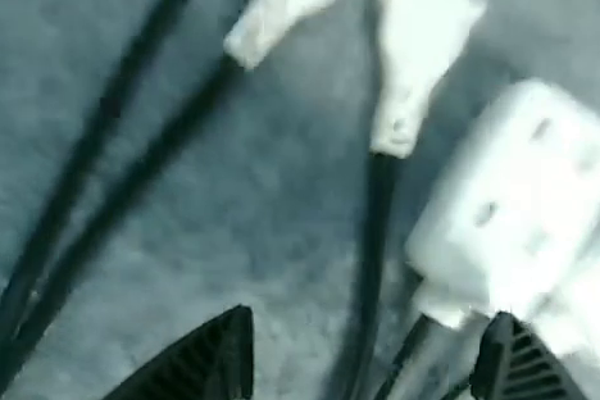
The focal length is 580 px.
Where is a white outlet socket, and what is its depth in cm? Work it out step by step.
Location: (542, 166)
Edges: (455, 297), (582, 105)
Apparent size = sqrt((582 - 455)**2 + (297 - 105)**2) = 230 px
Actual size ~ 4.9 cm
Depth = focal length * actual size / apparent size = 580 * 4.9 / 230 = 12.4 cm
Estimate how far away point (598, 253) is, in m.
0.125
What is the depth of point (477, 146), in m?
0.126
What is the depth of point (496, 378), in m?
0.102
